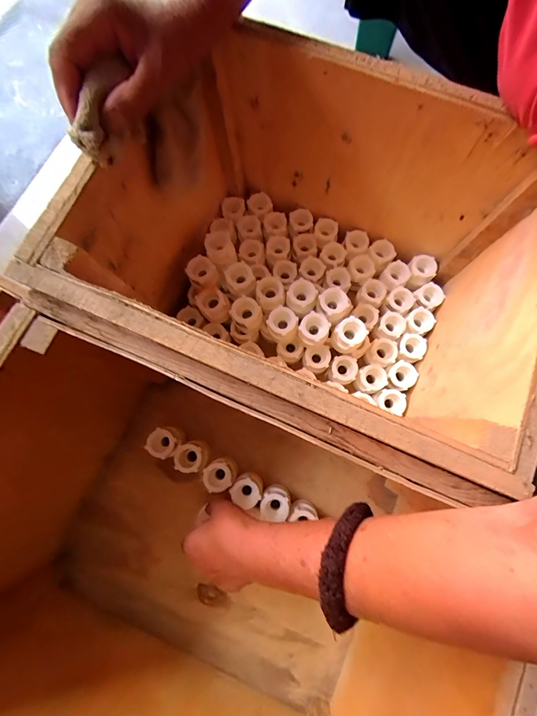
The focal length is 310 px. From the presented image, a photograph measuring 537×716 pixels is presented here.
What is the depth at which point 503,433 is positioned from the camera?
0.206 meters

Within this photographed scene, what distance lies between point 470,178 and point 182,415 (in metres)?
0.458

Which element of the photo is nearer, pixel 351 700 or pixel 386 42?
pixel 351 700

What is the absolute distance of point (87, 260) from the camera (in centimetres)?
25.7

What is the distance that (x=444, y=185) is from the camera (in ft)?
1.085

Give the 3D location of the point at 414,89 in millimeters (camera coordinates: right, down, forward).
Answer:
(131, -239, 260)

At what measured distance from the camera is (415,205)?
37.5 cm

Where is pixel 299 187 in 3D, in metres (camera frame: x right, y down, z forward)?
(0.046, -0.245, 0.434)

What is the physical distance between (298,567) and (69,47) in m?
0.392

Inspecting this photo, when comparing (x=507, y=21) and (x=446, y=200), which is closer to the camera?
(x=507, y=21)

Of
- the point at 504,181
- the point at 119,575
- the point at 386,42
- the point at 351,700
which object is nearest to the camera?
the point at 504,181

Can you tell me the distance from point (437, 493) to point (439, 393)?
158 mm

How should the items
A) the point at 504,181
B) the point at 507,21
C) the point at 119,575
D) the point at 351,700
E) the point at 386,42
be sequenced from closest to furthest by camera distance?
the point at 507,21, the point at 504,181, the point at 351,700, the point at 119,575, the point at 386,42

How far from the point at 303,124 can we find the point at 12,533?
1.788 ft

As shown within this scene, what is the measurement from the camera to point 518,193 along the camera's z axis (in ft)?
0.936

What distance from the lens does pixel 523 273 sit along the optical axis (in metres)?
0.262

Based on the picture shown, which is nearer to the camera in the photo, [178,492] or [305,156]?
[305,156]

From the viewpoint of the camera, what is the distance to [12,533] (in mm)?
347

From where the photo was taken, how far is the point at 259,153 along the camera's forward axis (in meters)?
0.411

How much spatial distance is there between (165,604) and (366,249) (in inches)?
22.27

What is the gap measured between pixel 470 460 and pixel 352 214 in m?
0.365

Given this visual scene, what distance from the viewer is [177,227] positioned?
403mm

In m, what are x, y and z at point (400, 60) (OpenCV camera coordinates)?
(0.265, -0.596, 0.584)
